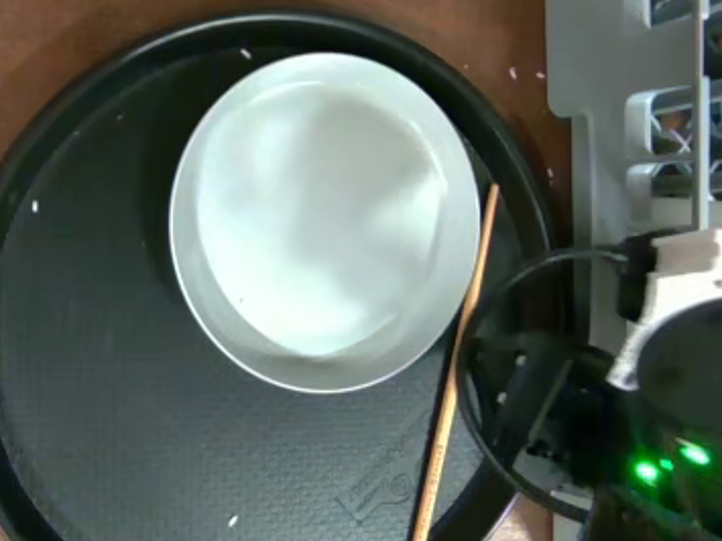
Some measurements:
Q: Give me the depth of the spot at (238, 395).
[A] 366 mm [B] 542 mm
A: A
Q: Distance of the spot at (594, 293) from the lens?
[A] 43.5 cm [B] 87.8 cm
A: A
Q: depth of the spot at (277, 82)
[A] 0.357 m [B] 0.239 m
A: A
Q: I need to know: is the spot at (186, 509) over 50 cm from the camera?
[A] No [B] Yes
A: A
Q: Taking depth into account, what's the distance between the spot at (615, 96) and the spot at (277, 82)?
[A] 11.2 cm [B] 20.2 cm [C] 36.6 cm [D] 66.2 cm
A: B
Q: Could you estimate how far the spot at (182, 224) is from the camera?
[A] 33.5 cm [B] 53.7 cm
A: A
